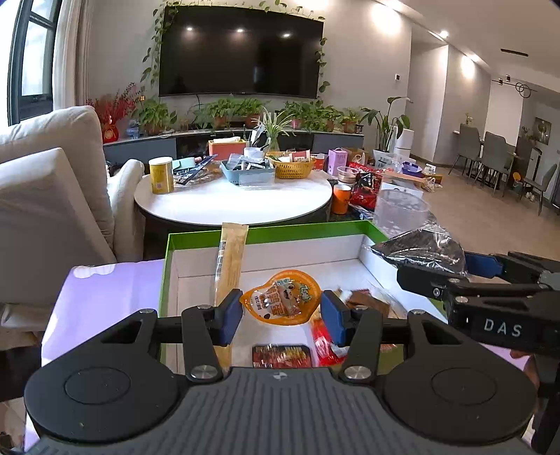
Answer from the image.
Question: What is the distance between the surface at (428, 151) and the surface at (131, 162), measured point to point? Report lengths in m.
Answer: About 4.30 meters.

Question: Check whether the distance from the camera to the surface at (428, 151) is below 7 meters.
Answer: Yes.

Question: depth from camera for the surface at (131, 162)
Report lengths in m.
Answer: About 0.84 meters.

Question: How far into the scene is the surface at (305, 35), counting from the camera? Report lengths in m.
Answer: About 2.08 meters.

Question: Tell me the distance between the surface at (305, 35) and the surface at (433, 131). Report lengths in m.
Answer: About 2.69 meters.

